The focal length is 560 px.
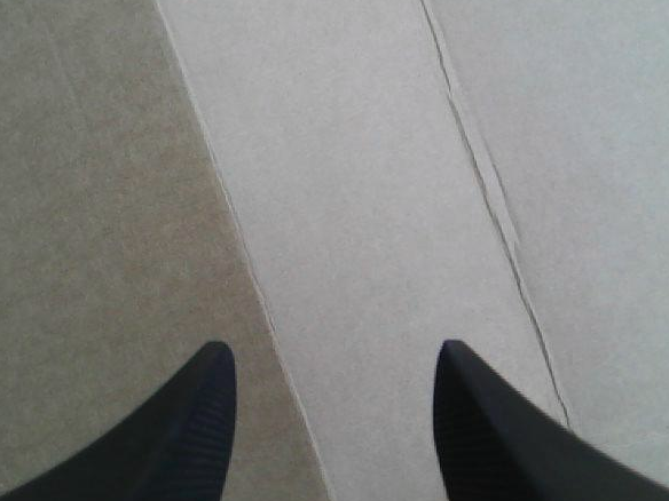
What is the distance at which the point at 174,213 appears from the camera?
25.0 cm

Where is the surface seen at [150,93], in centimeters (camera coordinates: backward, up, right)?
(-24.7, 6.9, -8.1)

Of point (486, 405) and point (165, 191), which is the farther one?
point (165, 191)

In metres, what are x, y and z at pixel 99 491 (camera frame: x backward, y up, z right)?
(-0.069, -0.029, -0.028)

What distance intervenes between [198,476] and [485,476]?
4.6cm

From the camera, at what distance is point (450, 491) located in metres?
0.11

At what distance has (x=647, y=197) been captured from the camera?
0.743 feet

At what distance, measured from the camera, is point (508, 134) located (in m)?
0.23

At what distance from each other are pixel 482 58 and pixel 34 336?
234 mm

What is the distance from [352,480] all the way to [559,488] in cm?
19.5

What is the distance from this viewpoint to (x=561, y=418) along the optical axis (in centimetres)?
23.8

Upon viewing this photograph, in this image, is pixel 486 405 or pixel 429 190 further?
pixel 429 190

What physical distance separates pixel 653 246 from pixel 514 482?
185 millimetres

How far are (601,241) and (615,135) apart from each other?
0.04 metres

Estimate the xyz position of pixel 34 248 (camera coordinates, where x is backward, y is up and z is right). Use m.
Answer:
(-0.260, 0.001, -0.138)

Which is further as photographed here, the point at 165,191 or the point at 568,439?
the point at 165,191

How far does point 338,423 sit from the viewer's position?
0.817ft

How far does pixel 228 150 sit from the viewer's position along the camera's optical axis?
0.803 feet

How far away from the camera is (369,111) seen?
236mm

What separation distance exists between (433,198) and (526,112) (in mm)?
50

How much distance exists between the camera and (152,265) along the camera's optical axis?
0.831 feet
